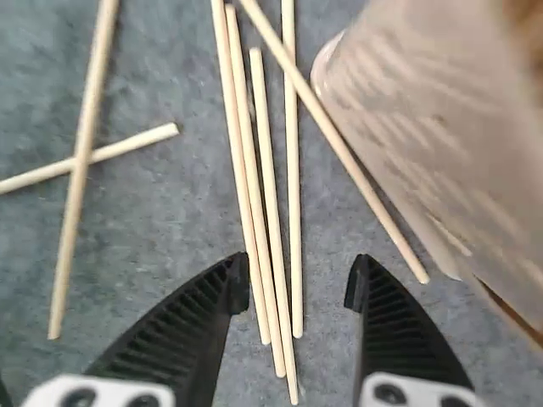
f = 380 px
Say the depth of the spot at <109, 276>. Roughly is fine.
About 205 millimeters
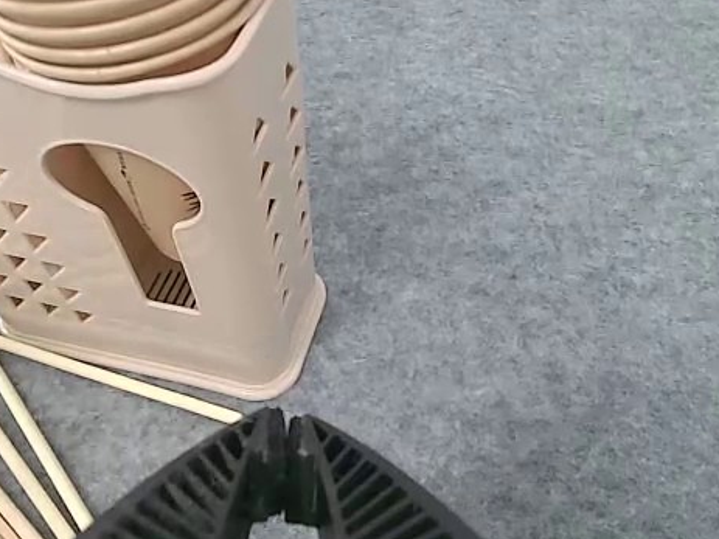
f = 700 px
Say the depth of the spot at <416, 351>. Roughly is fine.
About 303 millimeters
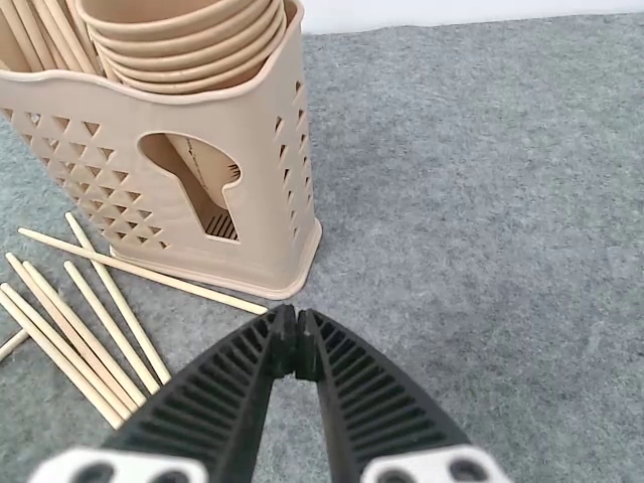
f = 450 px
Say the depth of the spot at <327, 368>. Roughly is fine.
About 105 millimeters
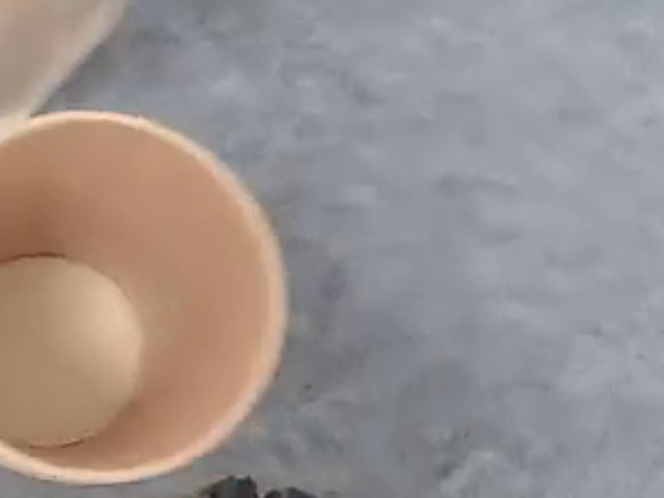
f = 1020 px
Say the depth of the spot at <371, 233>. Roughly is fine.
About 346 millimeters
